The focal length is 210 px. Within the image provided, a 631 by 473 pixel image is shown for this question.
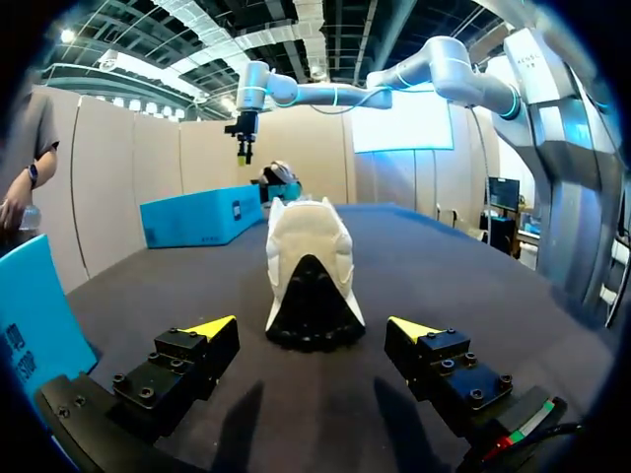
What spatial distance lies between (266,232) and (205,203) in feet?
0.667

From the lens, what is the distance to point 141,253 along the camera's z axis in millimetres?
455

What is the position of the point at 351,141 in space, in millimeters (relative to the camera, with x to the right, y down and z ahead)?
(442, -1170, 2209)

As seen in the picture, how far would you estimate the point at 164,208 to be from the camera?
461 mm

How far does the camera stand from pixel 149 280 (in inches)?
11.68

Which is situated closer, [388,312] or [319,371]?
[319,371]

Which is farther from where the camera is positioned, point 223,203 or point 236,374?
point 223,203

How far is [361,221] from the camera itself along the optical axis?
0.667 m

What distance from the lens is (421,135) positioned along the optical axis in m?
1.496

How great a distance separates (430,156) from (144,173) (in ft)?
10.219

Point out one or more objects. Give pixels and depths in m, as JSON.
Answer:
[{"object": "grey shoe", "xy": [309, 266], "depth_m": 0.148}]

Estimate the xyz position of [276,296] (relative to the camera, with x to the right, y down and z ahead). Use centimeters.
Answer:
(-3.2, 4.7, 17.6)

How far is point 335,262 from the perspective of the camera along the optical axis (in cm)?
16.0

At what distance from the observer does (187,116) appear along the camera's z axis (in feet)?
15.048

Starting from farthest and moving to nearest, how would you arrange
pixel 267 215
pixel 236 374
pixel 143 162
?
pixel 143 162, pixel 267 215, pixel 236 374

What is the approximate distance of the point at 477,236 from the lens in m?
1.586

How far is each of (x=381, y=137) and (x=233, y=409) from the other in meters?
2.149

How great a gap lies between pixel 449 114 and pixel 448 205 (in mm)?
1101
